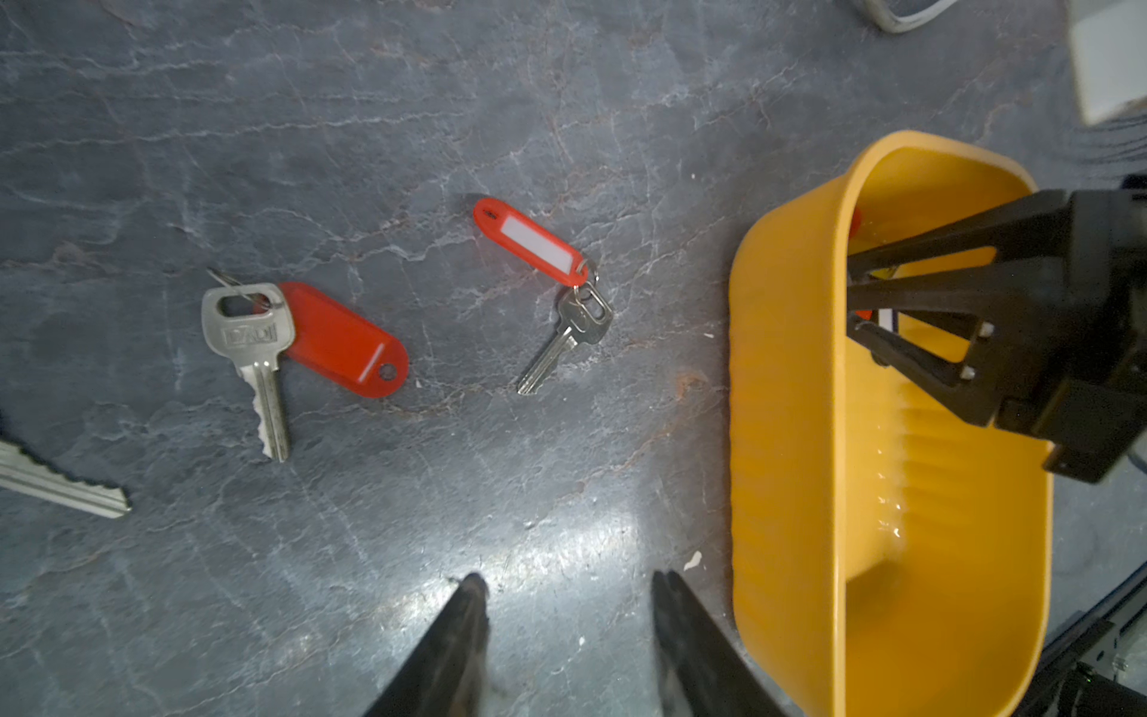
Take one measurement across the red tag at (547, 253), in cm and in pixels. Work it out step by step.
True span ~ 4.9 cm
Endpoints: (475, 206), (587, 279)
Apparent span = sqrt((587 - 475)**2 + (279 - 206)**2) = 134 px
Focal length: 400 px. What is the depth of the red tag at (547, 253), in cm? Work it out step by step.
Distance = focal length * true span / apparent span = 400 * 4.9 / 134 = 14.6 cm
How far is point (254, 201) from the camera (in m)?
0.128
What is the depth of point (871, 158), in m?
0.142
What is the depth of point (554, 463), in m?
0.170
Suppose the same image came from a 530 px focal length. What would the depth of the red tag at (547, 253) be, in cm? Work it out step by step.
Distance = focal length * true span / apparent span = 530 * 4.9 / 134 = 19.4 cm
